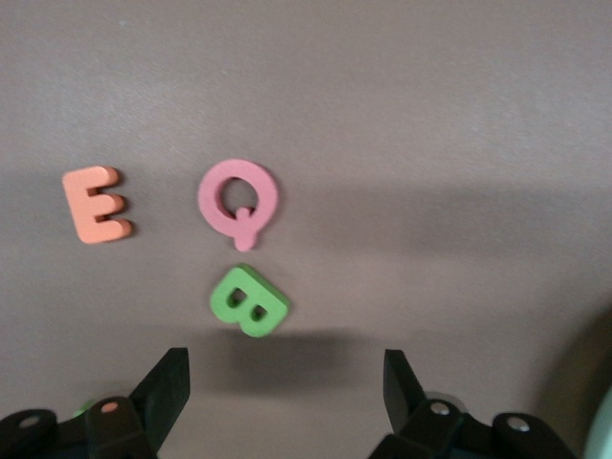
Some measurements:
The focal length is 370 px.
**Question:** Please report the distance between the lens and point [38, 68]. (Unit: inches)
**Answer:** Seen from the camera, point [38, 68] lies at a depth of 6.2 inches.

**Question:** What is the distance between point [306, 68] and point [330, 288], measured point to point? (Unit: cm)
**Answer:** Measured point to point, point [306, 68] and point [330, 288] are 9.7 centimeters apart.

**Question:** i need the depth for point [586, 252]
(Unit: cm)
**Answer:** From the viewpoint of this photo, point [586, 252] is 16.7 centimeters away.

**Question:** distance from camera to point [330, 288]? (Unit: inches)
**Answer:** Seen from the camera, point [330, 288] lies at a depth of 6.8 inches.

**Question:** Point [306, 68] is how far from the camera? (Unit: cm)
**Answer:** From where the picture was taken, point [306, 68] is about 15.5 centimeters away.

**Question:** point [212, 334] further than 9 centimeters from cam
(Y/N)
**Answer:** Y.

